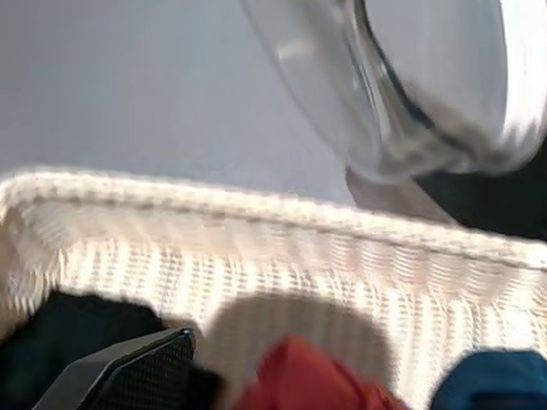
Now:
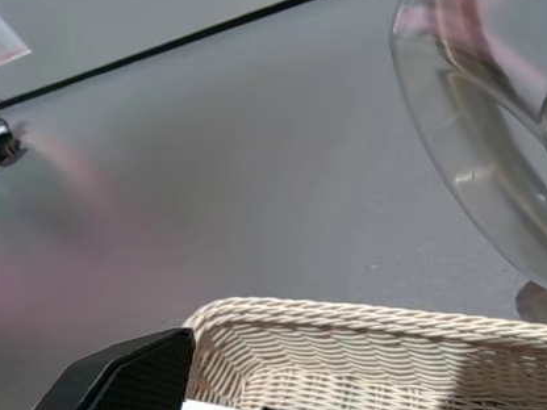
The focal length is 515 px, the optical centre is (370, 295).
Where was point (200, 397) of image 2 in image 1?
[15, 274]
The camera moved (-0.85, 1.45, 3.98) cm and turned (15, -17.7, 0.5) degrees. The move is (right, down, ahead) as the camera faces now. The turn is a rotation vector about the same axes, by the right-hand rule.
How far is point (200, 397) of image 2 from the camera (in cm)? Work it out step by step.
Match in image 1: (15, 274)
Lens distortion: too large to triangulate
Depth by eye ≈ 34.8 cm
